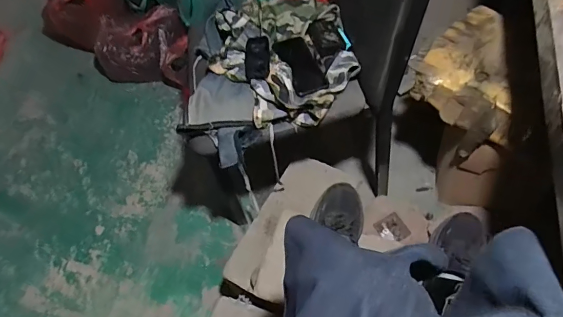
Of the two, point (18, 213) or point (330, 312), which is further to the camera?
point (18, 213)

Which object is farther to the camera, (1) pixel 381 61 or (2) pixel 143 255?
(2) pixel 143 255

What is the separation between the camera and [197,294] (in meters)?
1.187

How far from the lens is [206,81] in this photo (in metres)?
0.948

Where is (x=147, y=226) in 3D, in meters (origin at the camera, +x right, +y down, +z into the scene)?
(-0.425, 0.217, 1.307)

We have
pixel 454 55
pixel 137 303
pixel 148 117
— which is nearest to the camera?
pixel 454 55

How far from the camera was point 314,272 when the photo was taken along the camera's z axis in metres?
0.396

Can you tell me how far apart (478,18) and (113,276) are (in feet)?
4.115

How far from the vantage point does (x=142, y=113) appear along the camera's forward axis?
5.119ft

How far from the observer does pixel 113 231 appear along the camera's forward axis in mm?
1325

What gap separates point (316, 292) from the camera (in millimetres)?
365

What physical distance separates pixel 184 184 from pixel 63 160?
0.477 metres

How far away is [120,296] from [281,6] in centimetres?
93.7

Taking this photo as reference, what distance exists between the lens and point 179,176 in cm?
138.6

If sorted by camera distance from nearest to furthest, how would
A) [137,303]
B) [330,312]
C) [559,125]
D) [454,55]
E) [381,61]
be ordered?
1. [330,312]
2. [559,125]
3. [381,61]
4. [454,55]
5. [137,303]

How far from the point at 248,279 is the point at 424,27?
1406mm

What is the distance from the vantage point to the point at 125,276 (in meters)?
1.246

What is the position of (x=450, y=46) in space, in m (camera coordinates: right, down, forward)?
(0.410, -0.272, 1.000)

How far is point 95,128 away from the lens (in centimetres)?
153.3

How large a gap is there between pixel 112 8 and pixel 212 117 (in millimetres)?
1068

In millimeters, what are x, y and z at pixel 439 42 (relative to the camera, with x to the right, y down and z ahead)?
(388, -286, 1013)

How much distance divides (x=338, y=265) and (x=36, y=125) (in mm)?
1600

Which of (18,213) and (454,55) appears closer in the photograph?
(454,55)
